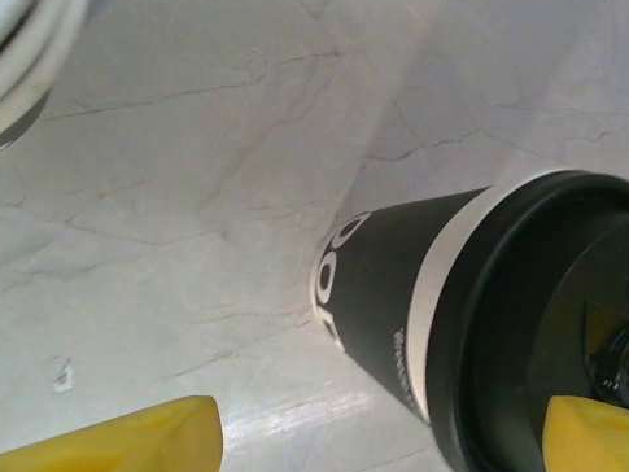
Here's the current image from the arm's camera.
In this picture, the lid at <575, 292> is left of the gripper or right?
Right
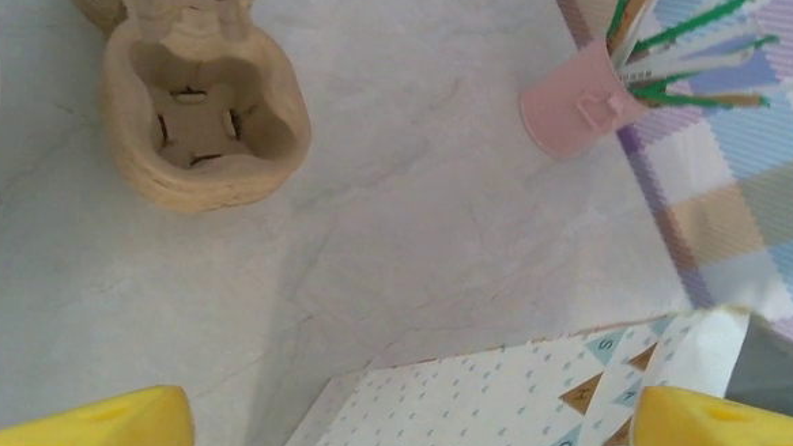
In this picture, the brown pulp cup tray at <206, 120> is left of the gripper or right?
Left
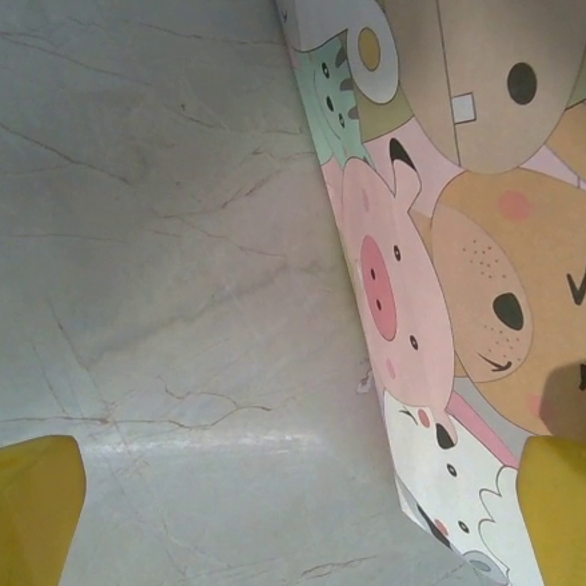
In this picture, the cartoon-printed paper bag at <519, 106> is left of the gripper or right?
Right
